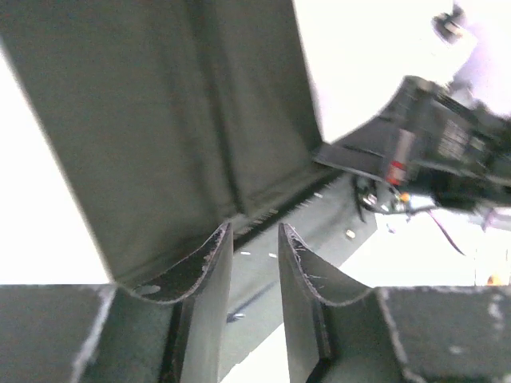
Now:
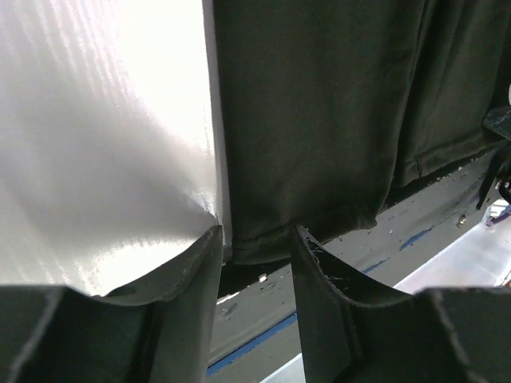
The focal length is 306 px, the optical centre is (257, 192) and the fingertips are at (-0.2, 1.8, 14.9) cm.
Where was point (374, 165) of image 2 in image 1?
[208, 209]
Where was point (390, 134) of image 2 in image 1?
[212, 186]
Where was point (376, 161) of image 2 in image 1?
[208, 206]
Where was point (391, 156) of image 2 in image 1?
[220, 200]
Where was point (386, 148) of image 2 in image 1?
[212, 196]
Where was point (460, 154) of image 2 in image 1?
[295, 185]
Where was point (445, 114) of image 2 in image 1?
[268, 161]
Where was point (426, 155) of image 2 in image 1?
[261, 192]
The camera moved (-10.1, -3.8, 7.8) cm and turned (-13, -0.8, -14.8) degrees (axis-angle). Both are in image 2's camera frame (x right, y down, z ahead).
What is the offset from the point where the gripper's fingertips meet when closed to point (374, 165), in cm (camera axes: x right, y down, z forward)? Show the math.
Same point in image 1: (208, 209)
Lens distortion: small
Corrected for the turn = (208, 209) rotated by (13, 0.8, 14.8) degrees = (218, 127)
Parallax in x = 218 - 374 = -156 px
Pixels from centre = 218 - 257 = -39 px
Depth = (focal length · move right - pixels from centre · move ahead) / parallax = (306 · (-10.1) - (-39) · 7.8) / (-156) = (-3090.6 - (-304.2)) / (-156) = -2786.4 / (-156) = 17.9 cm
Right of the camera = (x - centre x) · depth / focal length = (374 - 257) · 17.9 / 306 = 6.8 cm
Down from the camera = (y - centre y) · depth / focal length = (165 - 192) · 17.9 / 306 = -1.6 cm
From the fingertips = (right, down, depth) - fingertips = (6.8, -1.6, 17.9) - (-0.2, 1.8, 14.9) = (7.0, -3.4, 3.0) cm
If I closed now, would that point be between the fingertips? no
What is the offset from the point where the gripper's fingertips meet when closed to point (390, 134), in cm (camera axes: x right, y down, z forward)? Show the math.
Same point in image 1: (212, 186)
Lens distortion: small
Corrected for the turn = (212, 186) rotated by (13, 0.8, 14.8) degrees = (227, 105)
Parallax in x = 227 - 390 = -163 px
Pixels from centre = 227 - 257 = -30 px
Depth = (focal length · move right - pixels from centre · move ahead) / parallax = (306 · (-10.1) - (-30) · 7.8) / (-163) = (-3090.6 - (-234)) / (-163) = -2856.6 / (-163) = 17.5 cm
Right of the camera = (x - centre x) · depth / focal length = (390 - 257) · 17.5 / 306 = 7.6 cm
Down from the camera = (y - centre y) · depth / focal length = (134 - 192) · 17.5 / 306 = -3.3 cm
From the fingertips = (right, down, depth) - fingertips = (7.6, -3.3, 17.5) - (-0.2, 1.8, 14.9) = (7.8, -5.1, 2.6) cm
If I closed now, would that point be between the fingertips? no
